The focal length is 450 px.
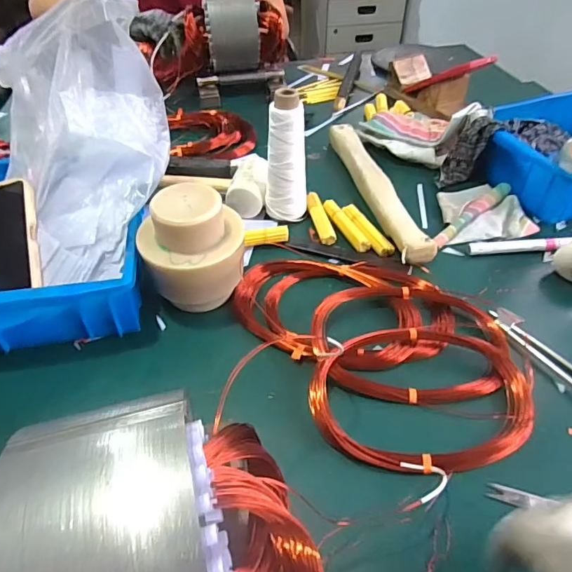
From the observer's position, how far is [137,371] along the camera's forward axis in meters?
0.474

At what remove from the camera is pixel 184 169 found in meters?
0.691

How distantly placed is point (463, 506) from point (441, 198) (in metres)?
0.425

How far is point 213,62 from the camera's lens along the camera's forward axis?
891mm

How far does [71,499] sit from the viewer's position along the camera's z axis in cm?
19.8

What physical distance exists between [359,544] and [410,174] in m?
0.547

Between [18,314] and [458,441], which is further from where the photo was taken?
[18,314]

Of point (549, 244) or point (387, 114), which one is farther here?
point (387, 114)

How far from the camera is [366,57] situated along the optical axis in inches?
41.49

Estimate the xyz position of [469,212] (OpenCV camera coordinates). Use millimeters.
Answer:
(250, -100, 617)

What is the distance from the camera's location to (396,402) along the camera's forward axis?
44.1 cm

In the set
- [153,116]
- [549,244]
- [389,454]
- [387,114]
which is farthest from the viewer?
[387,114]

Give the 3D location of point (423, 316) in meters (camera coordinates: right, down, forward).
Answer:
(0.156, 0.034, 0.520)

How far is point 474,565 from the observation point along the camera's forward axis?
0.343 metres

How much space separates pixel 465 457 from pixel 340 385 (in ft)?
0.409

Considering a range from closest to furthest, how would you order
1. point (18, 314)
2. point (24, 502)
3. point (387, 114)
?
point (24, 502) → point (18, 314) → point (387, 114)

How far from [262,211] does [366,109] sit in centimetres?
37.8

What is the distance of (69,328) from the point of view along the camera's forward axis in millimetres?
478

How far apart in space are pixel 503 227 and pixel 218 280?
39.8cm

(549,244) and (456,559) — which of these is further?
(549,244)

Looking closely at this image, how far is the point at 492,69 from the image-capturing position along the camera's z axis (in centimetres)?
101.4

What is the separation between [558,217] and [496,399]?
13.22 inches

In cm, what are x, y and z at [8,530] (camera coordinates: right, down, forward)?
(-11.2, 9.9, 18.7)
